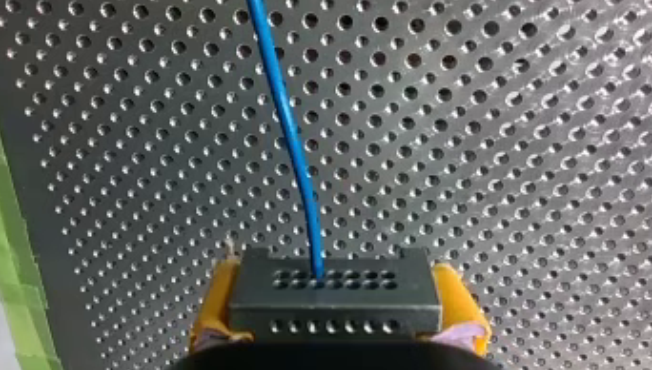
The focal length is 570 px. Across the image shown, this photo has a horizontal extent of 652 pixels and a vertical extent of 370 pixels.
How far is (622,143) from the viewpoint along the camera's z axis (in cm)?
34.5

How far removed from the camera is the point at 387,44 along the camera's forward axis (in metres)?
0.33

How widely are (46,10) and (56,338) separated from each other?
30.3 centimetres

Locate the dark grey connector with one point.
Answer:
[334,290]

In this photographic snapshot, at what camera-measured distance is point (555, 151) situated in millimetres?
354

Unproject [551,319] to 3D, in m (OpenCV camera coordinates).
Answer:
(0.168, 0.100, 0.426)

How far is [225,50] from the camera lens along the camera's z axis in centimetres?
34.6

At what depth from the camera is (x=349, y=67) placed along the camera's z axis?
0.34 m

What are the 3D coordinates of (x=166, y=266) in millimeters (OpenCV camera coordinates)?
(-125, 64, 449)

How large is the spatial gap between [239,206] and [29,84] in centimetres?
15.7

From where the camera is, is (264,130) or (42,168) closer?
(264,130)

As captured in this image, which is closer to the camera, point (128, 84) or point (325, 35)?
point (325, 35)

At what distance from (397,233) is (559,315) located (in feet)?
0.46

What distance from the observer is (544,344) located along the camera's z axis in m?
0.44

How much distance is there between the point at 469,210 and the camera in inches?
15.12

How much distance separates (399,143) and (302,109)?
6.5cm

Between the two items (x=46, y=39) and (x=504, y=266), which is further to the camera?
(x=504, y=266)

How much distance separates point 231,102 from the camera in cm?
36.5

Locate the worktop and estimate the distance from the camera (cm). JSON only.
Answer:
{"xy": [538, 145], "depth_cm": 35.3}
